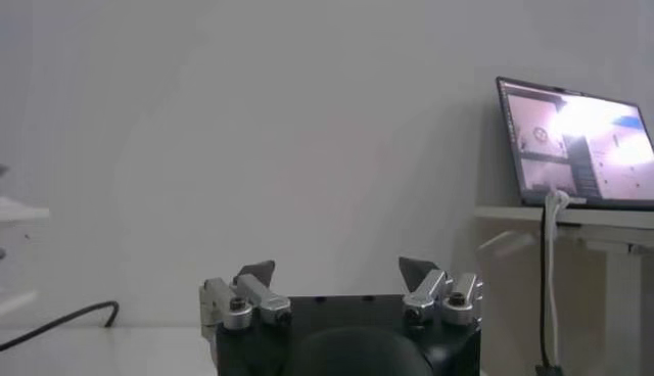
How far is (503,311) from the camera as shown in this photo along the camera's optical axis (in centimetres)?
70.8

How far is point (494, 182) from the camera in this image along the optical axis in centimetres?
72.0

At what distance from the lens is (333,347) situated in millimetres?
114

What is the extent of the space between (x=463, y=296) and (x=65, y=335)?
583 mm

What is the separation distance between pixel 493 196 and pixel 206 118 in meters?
0.595

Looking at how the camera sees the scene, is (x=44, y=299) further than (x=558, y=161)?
No

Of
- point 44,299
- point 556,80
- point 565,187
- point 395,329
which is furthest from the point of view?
point 556,80

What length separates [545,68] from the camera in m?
0.761

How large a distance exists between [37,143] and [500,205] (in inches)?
33.83

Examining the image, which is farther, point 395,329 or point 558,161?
point 558,161

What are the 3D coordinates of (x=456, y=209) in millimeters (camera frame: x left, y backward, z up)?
(-263, -697, -32)

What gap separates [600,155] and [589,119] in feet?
0.298

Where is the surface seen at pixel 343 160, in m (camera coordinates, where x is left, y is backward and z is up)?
(-0.027, -0.642, 0.063)

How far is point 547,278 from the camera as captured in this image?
45.7 cm

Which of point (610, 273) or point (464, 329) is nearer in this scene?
point (464, 329)

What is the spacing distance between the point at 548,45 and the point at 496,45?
0.480ft

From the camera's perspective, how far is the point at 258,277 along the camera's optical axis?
0.606ft

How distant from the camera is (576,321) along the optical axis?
575 millimetres

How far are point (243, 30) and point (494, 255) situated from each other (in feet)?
2.128

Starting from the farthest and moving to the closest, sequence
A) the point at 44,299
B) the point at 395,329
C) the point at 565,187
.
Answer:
1. the point at 565,187
2. the point at 44,299
3. the point at 395,329

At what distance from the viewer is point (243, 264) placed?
1.950 feet

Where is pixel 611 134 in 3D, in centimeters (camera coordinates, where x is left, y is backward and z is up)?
(-62.8, -74.2, 13.4)

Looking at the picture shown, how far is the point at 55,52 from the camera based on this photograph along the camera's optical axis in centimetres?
53.2
